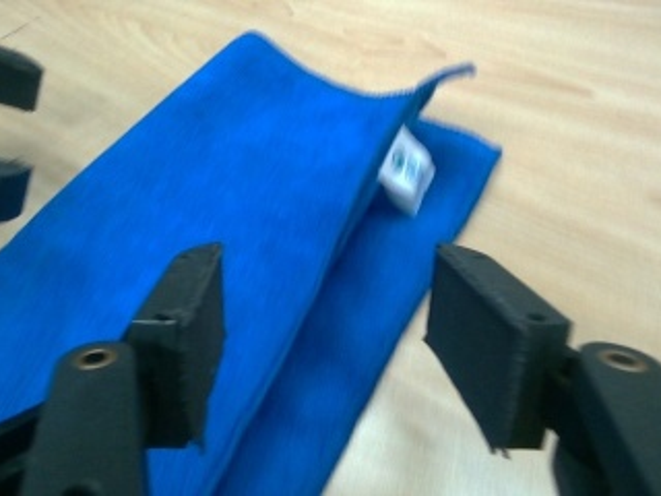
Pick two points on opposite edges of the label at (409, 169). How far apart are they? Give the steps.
True size ≈ 2.2 cm
Opposite edges: (393, 201), (421, 146)
Apparent size = √((421 − 393)² + (201 − 146)²) = 62 px
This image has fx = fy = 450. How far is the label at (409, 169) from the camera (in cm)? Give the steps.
Depth = focal length × true size ÷ apparent size = 450 × 2.2 ÷ 62 = 16.0 cm
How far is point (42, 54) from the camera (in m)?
0.28
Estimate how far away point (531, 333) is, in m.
0.07
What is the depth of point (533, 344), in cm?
6.8
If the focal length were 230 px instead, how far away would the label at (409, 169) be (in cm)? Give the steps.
Depth = focal length × true size ÷ apparent size = 230 × 2.2 ÷ 62 = 8.2 cm
